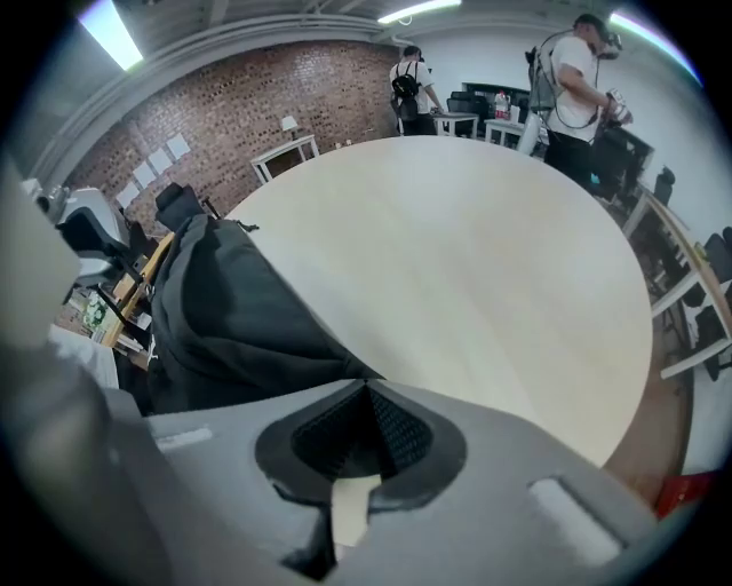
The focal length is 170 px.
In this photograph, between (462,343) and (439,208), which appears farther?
(439,208)

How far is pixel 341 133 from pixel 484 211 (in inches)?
140.18

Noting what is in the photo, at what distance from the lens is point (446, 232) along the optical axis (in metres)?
0.213

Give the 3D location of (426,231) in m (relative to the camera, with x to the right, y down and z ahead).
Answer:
(0.076, -0.084, 0.221)

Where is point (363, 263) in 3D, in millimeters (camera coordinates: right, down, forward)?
(-8, -36, 206)

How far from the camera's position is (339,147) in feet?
8.394

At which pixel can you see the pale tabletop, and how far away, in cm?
(458, 252), 19.1 cm

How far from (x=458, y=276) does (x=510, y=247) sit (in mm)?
93

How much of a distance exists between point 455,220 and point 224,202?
3004mm

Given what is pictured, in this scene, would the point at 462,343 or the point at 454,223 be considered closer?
the point at 462,343

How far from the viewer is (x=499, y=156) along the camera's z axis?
1.206 feet

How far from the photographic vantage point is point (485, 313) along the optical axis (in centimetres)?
14.5

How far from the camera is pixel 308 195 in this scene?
354mm

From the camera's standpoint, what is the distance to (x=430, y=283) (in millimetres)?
175

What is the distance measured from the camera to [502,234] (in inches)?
7.65

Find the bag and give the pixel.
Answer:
[228, 321]

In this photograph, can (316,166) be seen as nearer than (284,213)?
No

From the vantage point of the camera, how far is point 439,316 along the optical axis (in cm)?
15.4
